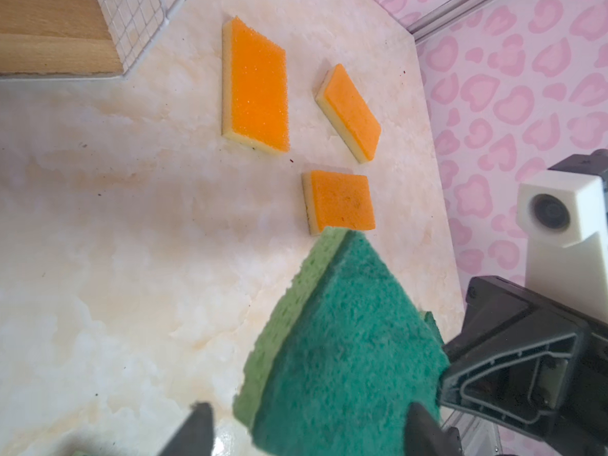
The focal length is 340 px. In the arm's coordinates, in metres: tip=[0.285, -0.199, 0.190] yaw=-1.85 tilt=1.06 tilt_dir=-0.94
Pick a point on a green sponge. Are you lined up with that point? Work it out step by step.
Green sponge: pixel (349, 357)
Going straight down, the gripper lands at: (279, 419)
Gap right in the image ≈ 0.024 m
Gap up in the image ≈ 0.014 m
Image right, in the arm's axes = (cos(yaw), sin(yaw)) = (cos(-1.85), sin(-1.85)) = (-0.276, -0.961)
Image up, in the arm's axes = (-sin(yaw), cos(yaw)) = (0.961, -0.276)
Move = gap right × image right + gap up × image up = 0.024 × (-0.276, -0.961) + 0.014 × (0.961, -0.276) = (0.007, -0.027) m
New position = tip + move = (0.285, -0.199) + (0.007, -0.027) = (0.292, -0.226) m
Length of the move = √(0.007² + (-0.027)²) = 0.028 m
Lined up (within 0.02 m)? 0.028 ≥ 0.02, so no
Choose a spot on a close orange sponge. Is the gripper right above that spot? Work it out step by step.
Close orange sponge: pixel (345, 109)
Going straight down, the gripper lands at: (279, 419)
Gap right in the image ≈ 0.255 m
Gap up in the image ≈ 0.295 m
Image right, in the arm's axes = (cos(yaw), sin(yaw)) = (cos(-1.85), sin(-1.85)) = (-0.276, -0.961)
Image up, in the arm's axes = (-sin(yaw), cos(yaw)) = (0.961, -0.276)
Move = gap right × image right + gap up × image up = 0.255 × (-0.276, -0.961) + 0.295 × (0.961, -0.276) = (0.213, -0.326) m
New position = tip + move = (0.285, -0.199) + (0.213, -0.326) = (0.498, -0.525) m
Length of the move = √(0.213² + (-0.326)²) = 0.389 m
Lined up (within 0.02 m)? 0.389 ≥ 0.02, so no
